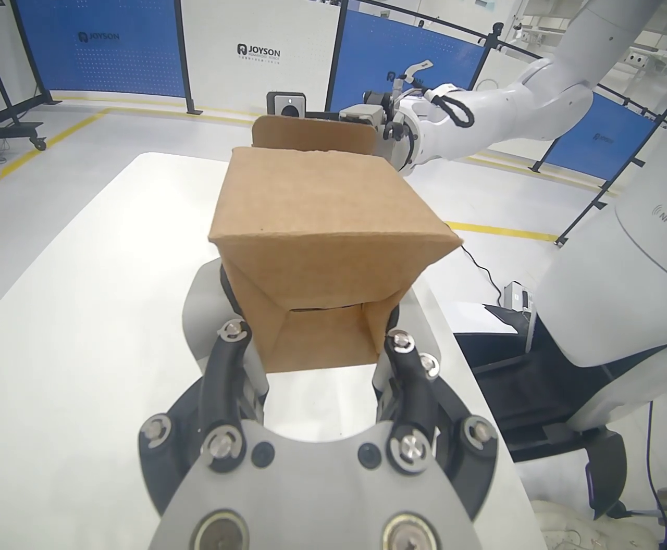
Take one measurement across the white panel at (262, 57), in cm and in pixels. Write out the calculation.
True size ≈ 138.4 cm
Opposite edges: (186, 57), (332, 57)
Size in the image = 332 - 186 = 146 px
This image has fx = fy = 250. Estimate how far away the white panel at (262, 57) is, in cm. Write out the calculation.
Depth = focal length * true size / size in the image = 250 * 138.4 / 146 = 237.0 cm
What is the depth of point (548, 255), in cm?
174.9
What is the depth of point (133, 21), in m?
1.962
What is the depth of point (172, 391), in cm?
24.3
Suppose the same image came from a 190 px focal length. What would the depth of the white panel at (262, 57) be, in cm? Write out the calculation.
Depth = focal length * true size / size in the image = 190 * 138.4 / 146 = 180.1 cm
